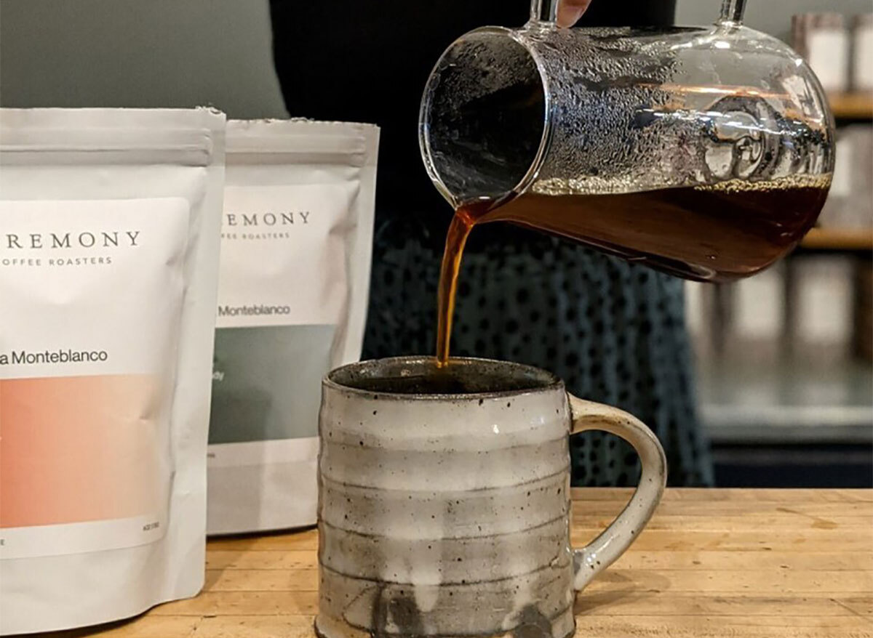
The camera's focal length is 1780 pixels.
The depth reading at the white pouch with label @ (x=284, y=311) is 0.782m.
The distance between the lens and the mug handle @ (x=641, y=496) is 0.666m.
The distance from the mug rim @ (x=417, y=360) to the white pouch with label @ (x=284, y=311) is 0.123m.
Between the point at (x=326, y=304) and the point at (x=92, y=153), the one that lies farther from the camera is the point at (x=326, y=304).
